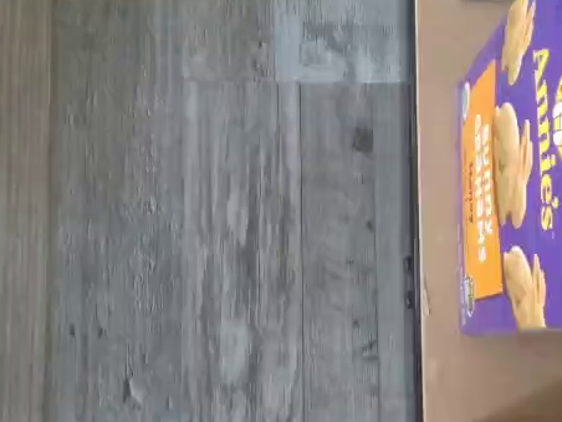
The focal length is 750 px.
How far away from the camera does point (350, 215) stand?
1.569 ft

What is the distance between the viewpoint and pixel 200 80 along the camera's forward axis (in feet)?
1.617

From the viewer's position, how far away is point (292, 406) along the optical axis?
460 mm

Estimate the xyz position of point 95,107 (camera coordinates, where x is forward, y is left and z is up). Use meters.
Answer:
(0.491, 0.118, 0.065)

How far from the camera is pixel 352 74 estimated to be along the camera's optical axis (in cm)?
49.3

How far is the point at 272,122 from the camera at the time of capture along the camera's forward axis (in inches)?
19.22

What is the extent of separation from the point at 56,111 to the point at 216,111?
10.0cm

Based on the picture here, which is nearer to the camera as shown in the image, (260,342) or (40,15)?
(260,342)

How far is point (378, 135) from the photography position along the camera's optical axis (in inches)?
19.16

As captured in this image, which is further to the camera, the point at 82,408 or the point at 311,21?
the point at 311,21

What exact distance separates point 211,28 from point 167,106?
0.059 metres

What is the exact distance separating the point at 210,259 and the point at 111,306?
6.8cm

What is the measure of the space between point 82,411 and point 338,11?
0.987 ft

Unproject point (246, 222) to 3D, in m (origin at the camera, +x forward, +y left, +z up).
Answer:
(0.478, 0.022, -0.007)

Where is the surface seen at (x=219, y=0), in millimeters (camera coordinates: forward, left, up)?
(501, 39, 136)

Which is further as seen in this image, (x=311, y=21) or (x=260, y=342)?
(x=311, y=21)

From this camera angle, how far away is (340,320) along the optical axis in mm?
468

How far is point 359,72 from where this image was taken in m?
0.493

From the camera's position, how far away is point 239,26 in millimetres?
498

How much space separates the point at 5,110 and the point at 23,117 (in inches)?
0.47

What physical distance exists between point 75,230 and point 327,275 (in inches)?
6.32
